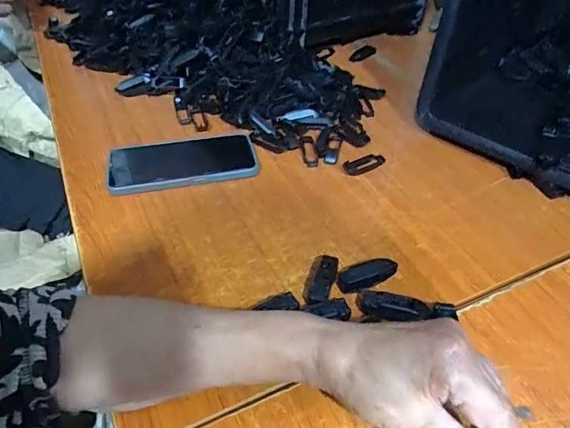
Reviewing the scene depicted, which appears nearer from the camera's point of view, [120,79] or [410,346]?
[410,346]

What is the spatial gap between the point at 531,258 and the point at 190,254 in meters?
0.328

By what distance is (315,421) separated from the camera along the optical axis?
307mm

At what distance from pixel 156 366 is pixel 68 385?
0.179 ft

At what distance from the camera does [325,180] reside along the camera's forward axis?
506 mm

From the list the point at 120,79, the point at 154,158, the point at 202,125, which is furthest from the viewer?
the point at 120,79

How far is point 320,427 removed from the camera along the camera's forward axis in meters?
0.305

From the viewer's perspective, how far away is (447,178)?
0.510 m

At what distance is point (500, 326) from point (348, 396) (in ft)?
0.582

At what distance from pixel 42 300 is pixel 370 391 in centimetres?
21.7

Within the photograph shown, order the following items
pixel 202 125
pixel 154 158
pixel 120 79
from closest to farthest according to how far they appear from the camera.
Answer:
pixel 154 158 → pixel 202 125 → pixel 120 79

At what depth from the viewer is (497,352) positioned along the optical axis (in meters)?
0.354

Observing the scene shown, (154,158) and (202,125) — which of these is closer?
(154,158)

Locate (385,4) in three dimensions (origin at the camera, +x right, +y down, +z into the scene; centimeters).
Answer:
(17.8, -37.2, 78.1)

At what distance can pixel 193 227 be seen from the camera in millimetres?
437

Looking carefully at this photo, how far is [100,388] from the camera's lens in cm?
28.0

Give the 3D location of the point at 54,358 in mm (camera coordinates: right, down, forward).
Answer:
(-142, 89, 272)

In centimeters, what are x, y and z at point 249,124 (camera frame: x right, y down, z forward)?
(-4.6, -11.4, 56.3)

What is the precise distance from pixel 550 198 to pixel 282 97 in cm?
34.3

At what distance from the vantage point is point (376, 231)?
44.6cm

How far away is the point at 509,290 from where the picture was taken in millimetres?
398

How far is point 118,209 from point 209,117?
0.651 ft

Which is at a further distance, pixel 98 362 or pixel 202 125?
pixel 202 125
